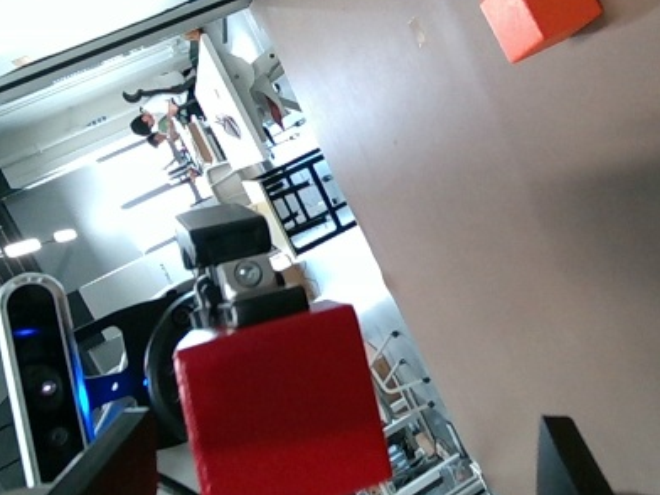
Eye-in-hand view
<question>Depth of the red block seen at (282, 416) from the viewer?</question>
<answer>About 0.196 m.</answer>
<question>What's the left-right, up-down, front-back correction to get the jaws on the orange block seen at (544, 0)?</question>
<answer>Right 0.105 m; up 0.150 m; forward 0.256 m.</answer>
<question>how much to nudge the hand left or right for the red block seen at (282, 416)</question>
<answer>Left 0.023 m.</answer>
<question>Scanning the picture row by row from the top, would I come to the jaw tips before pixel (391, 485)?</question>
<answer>Yes.</answer>
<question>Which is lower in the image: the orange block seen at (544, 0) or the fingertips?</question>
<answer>The fingertips.</answer>
